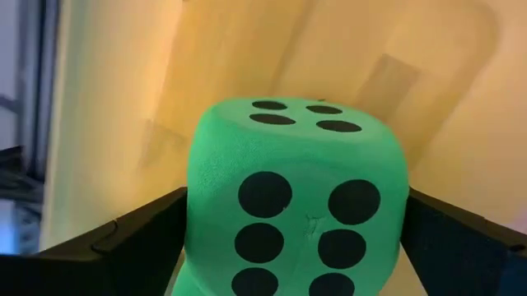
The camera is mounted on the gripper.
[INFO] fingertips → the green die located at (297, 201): 3 centimetres.
